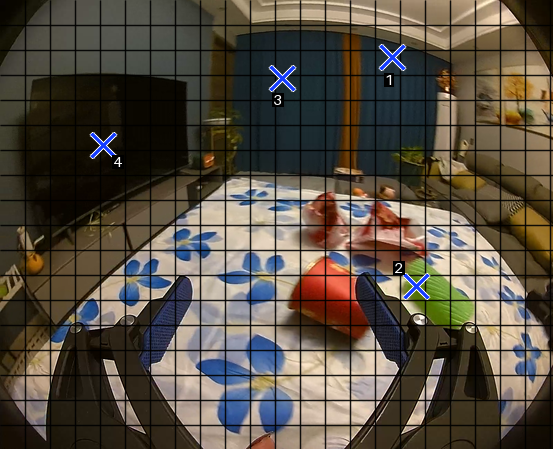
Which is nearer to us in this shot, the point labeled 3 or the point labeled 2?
The point labeled 2 is closer to the camera.
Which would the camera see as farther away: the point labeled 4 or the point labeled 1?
The point labeled 1 is deeper.
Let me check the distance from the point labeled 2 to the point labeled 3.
~130.9 inches
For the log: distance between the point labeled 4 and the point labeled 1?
I'd say 146.0 inches.
